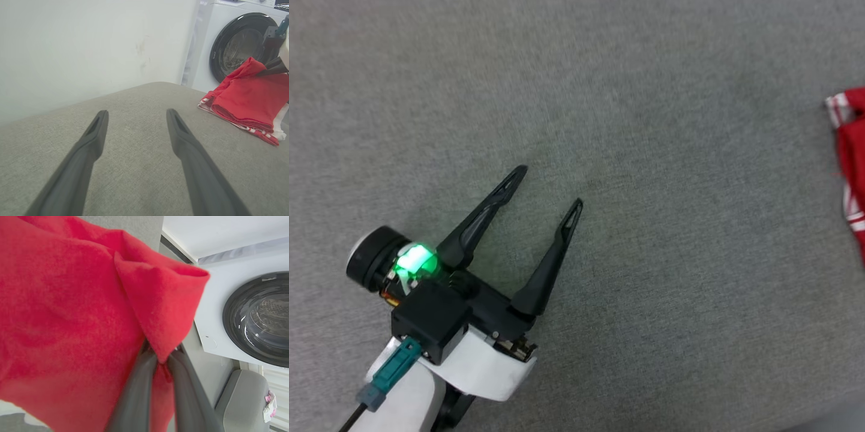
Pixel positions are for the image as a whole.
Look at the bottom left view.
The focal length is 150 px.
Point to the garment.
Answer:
(58, 314)

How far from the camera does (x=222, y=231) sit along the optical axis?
0.563 m

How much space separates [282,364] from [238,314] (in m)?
0.288

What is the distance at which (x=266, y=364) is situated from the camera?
0.633m

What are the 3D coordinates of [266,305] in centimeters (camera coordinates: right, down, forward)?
(51.0, -7.8, 56.0)

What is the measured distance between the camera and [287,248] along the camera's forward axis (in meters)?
0.446

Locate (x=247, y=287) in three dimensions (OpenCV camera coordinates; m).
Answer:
(0.417, -0.149, 0.552)

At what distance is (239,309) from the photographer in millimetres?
615

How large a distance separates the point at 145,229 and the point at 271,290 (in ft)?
1.859

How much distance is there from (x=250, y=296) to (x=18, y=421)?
28.64 inches

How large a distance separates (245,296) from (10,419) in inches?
28.59

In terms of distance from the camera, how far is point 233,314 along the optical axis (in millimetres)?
634

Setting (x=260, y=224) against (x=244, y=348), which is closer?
(x=260, y=224)

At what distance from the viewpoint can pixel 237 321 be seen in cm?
64.8

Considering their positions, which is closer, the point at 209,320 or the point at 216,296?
the point at 216,296

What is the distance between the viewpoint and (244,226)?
510mm

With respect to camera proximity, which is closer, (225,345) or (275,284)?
(275,284)

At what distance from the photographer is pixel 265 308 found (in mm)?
566
